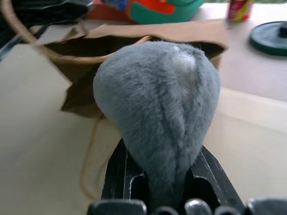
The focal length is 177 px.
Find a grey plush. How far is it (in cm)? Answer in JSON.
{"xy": [157, 112], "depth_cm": 5.6}
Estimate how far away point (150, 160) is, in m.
0.06
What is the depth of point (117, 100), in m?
0.06
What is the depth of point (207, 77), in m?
0.06
